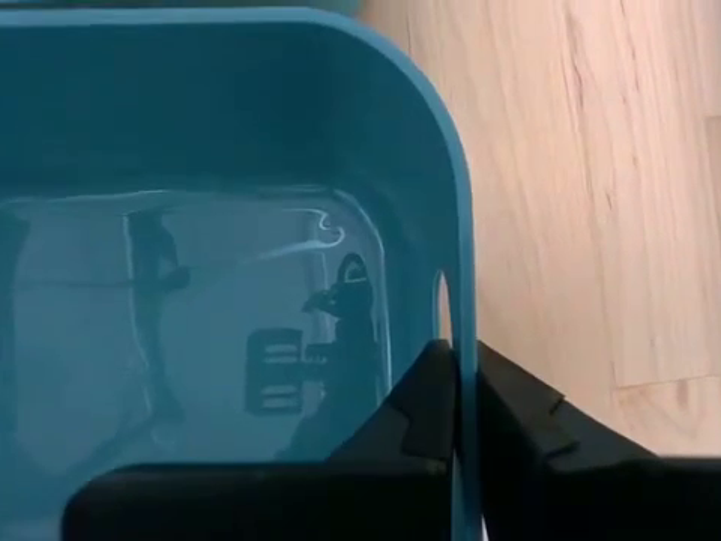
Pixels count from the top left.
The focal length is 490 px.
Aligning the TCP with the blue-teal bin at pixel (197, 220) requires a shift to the left.
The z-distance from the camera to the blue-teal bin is 15.7 cm.
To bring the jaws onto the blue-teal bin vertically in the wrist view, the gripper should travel 1.7 cm up.
